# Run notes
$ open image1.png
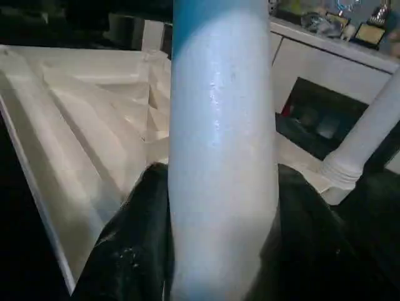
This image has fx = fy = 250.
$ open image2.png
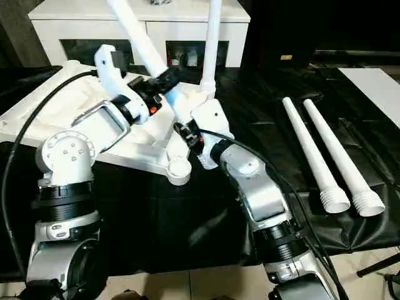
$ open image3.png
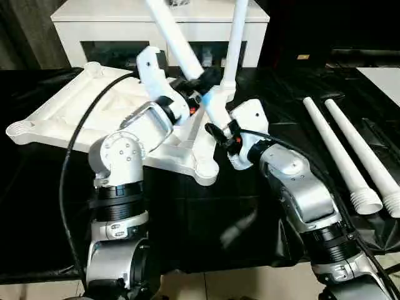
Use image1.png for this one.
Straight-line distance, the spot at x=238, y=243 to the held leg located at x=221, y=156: 3 centimeters.
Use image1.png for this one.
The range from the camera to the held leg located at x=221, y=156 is 8 centimeters.
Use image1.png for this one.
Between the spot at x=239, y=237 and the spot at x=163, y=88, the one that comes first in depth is the spot at x=239, y=237.
